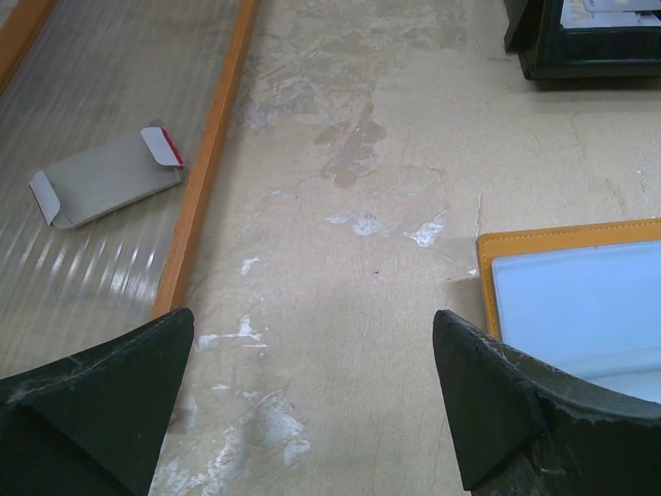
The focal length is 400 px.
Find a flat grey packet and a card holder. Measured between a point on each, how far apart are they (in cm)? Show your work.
Flat grey packet: pixel (104, 185), depth ≈ 24.2 cm
Card holder: pixel (589, 311), depth ≈ 19.3 cm
Offset in the image plane ≈ 27.2 cm
Depth offset = 24.2 − 19.3 = 4.9 cm
Total distance = √(offset in the image plane² + depth offset²) = √(27.2² + 4.9²) = 27.6 cm
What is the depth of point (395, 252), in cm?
23.6
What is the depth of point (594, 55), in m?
0.253
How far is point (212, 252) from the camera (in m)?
0.238
